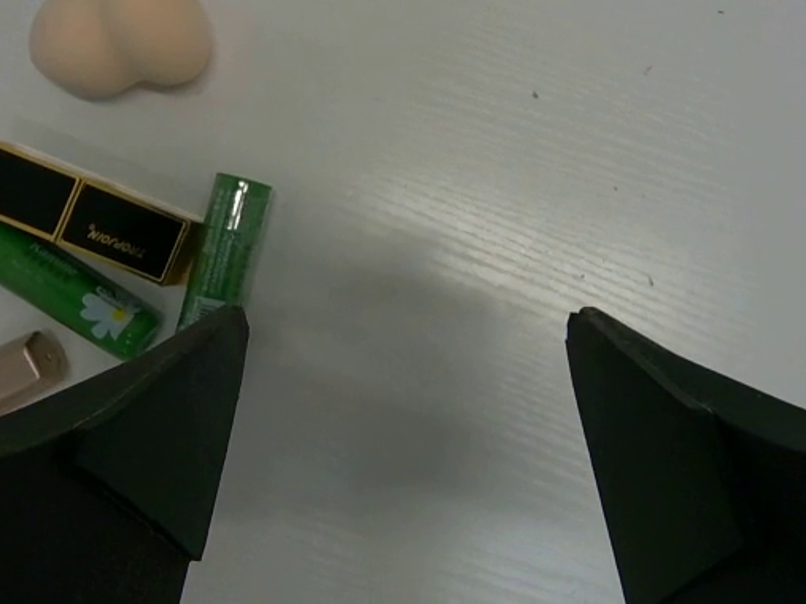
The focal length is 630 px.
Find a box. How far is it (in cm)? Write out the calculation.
Pixel: (11, 183)
Edge pixels: (62, 245), (92, 174)
Size in pixels = √((92 − 62)² + (245 − 174)²) = 77 px
Physical size ≈ 2.4 cm
Distance = focal length × physical size / size in pixels = 630 × 2.4 / 77 = 19.6 cm
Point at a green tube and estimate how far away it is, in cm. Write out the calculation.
Pixel: (32, 269)
Edge pixels: (40, 308), (72, 257)
Size in pixels = √((72 − 40)² + (308 − 257)²) = 60 px
Physical size ≈ 1.9 cm
Distance = focal length × physical size / size in pixels = 630 × 1.9 / 60 = 19.9 cm
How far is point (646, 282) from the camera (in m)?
0.217
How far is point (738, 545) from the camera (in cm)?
7.3
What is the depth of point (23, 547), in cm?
6.4
